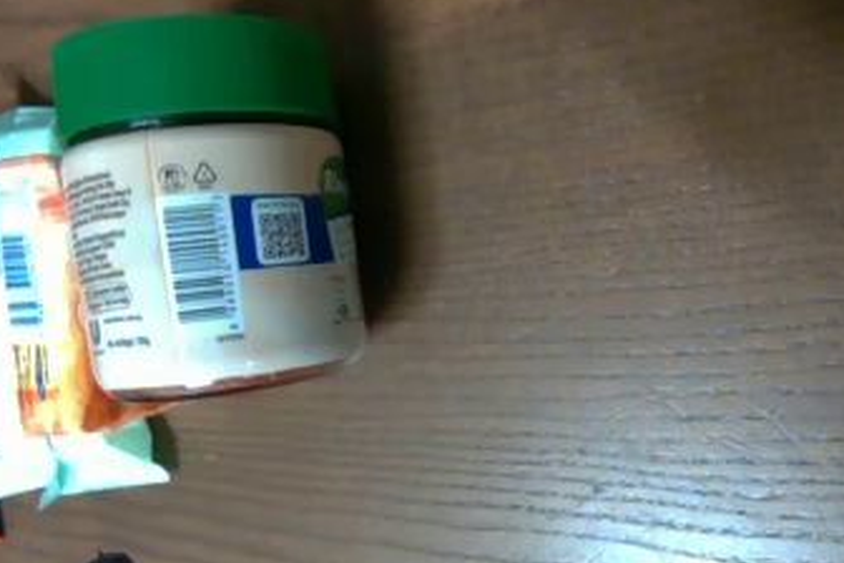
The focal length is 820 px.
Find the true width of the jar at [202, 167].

around 62 millimeters

